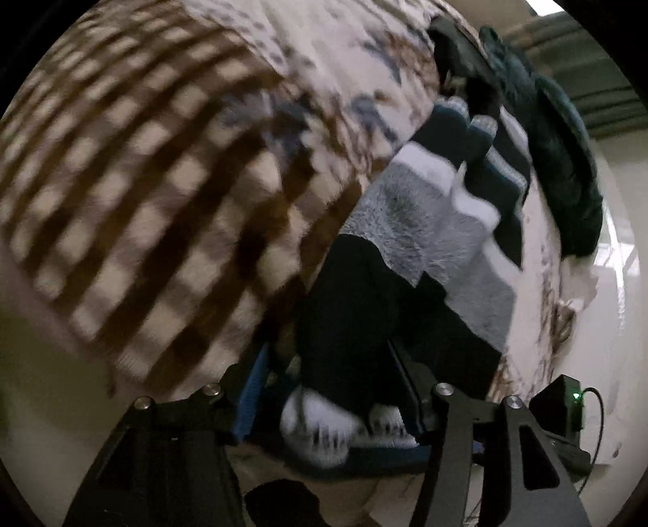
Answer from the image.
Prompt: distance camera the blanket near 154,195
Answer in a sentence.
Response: The depth of the blanket near 154,195 is 3.2 inches.

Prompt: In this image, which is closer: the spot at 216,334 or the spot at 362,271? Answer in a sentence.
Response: Of the spot at 362,271 and the spot at 216,334, the one nearer the lens is the spot at 216,334.

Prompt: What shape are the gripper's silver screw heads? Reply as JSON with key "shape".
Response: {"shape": "round"}

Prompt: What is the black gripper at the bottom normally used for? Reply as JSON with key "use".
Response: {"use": "grasping and holding objects"}

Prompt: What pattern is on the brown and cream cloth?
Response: Checkered

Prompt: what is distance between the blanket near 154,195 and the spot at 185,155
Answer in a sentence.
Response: The Euclidean distance from the blanket near 154,195 to the spot at 185,155 measures 0.9 inches.

